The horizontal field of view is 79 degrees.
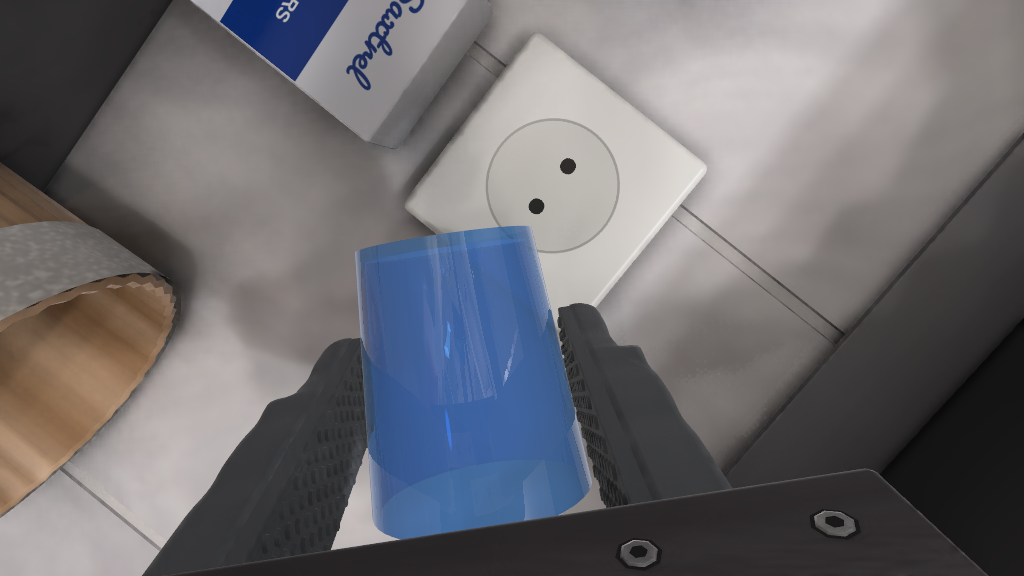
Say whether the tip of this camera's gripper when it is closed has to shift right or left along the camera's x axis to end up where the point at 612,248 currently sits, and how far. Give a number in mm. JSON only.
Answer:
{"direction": "right", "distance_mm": 51}

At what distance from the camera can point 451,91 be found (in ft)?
0.80

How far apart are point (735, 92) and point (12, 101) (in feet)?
0.86

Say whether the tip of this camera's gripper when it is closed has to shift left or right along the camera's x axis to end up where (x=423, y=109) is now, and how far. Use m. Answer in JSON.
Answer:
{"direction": "left", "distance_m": 0.021}

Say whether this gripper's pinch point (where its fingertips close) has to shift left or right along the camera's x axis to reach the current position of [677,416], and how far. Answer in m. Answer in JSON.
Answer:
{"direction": "right", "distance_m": 0.043}

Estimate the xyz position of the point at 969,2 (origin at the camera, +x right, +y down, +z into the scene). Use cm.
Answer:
(16.7, -10.4, 22.5)

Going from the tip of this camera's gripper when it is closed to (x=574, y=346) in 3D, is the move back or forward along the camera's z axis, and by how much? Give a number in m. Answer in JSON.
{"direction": "back", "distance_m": 0.034}

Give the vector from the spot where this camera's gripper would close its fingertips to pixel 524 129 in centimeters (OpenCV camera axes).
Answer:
(1.8, -8.1, 4.9)

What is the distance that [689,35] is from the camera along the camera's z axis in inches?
9.22

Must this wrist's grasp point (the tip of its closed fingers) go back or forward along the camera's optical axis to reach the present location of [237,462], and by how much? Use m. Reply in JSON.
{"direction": "back", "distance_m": 0.066}

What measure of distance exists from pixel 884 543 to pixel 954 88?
9.11 inches

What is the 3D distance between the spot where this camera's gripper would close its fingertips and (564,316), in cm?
3.3

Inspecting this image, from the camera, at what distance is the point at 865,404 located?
0.24 m

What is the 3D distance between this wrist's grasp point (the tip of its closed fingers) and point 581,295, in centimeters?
6.8

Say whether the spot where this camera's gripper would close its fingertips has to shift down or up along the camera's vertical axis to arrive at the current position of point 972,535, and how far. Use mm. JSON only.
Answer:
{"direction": "down", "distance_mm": 53}

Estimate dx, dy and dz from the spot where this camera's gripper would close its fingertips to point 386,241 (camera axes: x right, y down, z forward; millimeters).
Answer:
(-37, -40, 66)

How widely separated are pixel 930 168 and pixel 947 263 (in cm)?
3.6

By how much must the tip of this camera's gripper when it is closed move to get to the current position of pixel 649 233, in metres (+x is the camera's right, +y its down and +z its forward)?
(0.065, -0.042, 0.049)

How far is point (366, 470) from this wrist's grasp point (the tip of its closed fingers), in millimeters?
104

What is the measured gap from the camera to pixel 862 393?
23.5cm
